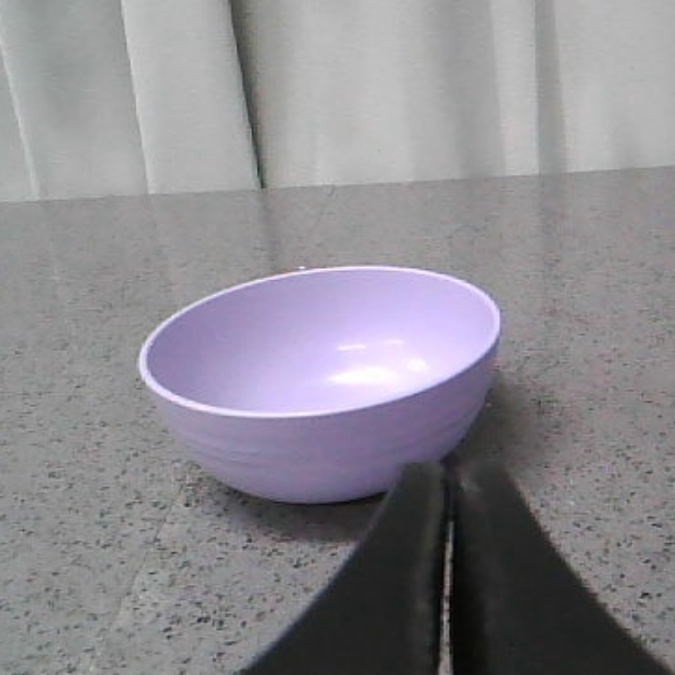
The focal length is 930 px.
Should you shift left or right to be lined up with the lavender bowl?
left

What's the forward offset of the lavender bowl from the fingertips along the tool axis?
Approx. 25.1 cm.

